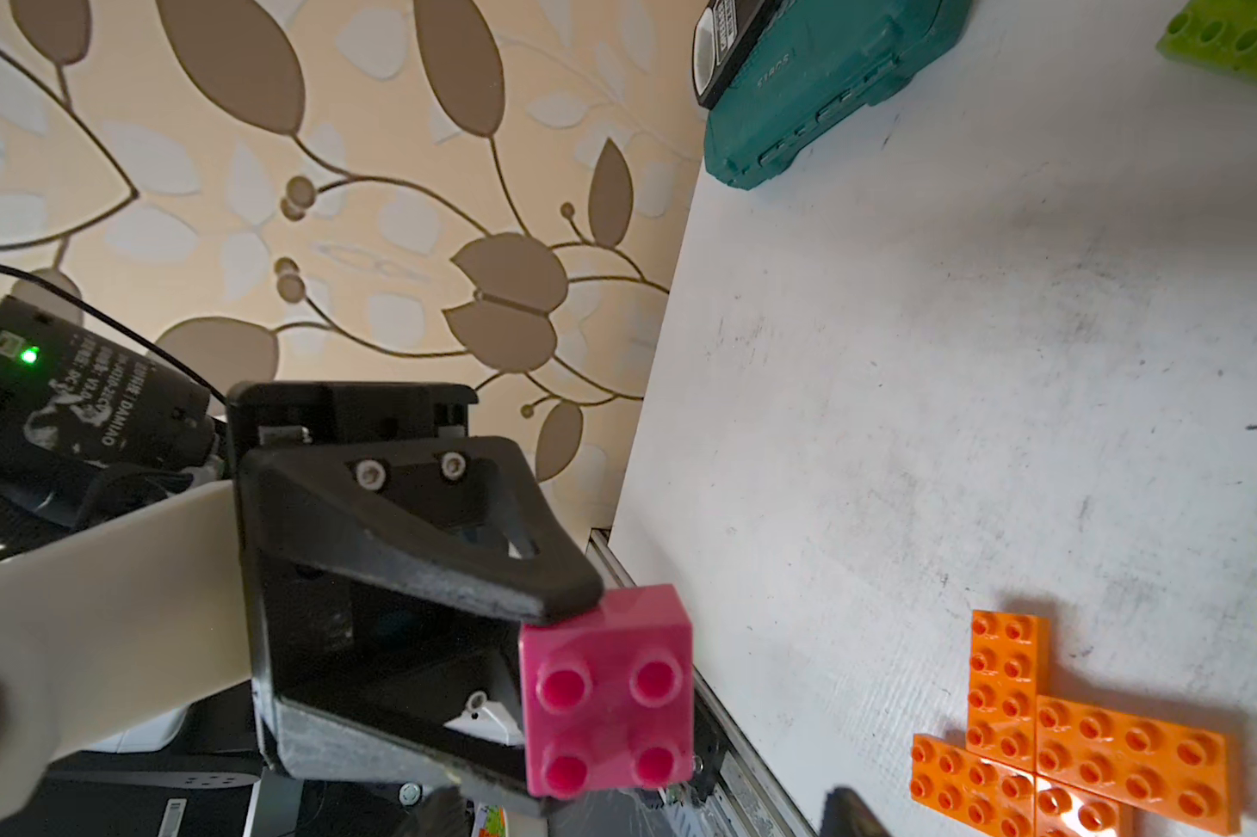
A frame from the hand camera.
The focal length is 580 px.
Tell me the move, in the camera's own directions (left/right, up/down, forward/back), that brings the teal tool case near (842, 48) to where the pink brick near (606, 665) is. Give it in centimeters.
13.8 cm to the left, 30.3 cm down, 27.4 cm back

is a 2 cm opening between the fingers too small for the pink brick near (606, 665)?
Yes

